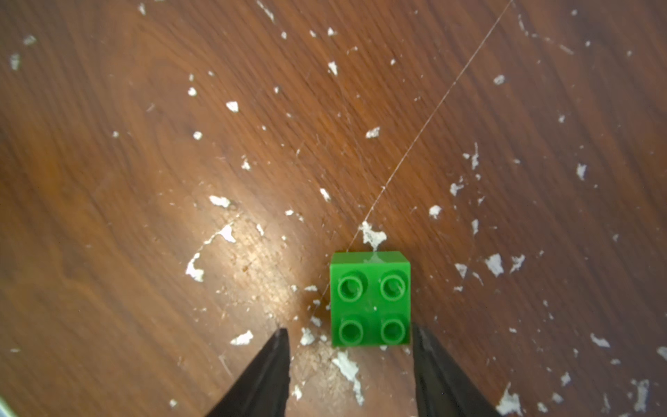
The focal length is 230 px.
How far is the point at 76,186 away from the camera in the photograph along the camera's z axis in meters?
0.106

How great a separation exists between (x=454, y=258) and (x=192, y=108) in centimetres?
13.5

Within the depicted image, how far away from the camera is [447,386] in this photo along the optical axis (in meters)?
0.065

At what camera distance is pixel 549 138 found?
0.352ft

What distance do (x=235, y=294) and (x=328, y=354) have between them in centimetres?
5.2

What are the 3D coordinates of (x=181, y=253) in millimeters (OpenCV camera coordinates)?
(-76, 19, 108)

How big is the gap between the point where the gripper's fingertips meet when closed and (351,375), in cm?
2.9

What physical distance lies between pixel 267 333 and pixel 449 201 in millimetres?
103

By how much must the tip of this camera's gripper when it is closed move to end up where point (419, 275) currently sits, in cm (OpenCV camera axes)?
(3.5, -2.2, 1.5)

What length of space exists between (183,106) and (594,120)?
0.187 metres

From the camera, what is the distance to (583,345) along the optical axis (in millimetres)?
114

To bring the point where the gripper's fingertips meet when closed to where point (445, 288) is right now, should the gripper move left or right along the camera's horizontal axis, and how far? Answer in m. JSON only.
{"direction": "right", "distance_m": 0.047}

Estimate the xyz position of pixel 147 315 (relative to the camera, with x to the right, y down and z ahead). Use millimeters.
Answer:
(-93, 46, 110)

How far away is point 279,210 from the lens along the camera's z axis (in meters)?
0.107

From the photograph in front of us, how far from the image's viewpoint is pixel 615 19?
4.13 inches

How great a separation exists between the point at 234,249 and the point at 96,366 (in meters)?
0.085

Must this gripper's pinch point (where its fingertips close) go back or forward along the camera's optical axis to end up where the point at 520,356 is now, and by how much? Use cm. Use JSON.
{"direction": "forward", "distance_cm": 1.8}

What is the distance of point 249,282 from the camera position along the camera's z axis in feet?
0.358

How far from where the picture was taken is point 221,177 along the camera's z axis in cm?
10.6

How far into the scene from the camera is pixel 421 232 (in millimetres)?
109

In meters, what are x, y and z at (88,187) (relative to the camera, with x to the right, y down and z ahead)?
(-0.117, -0.010, 0.106)

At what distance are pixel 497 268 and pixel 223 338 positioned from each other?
0.133 metres
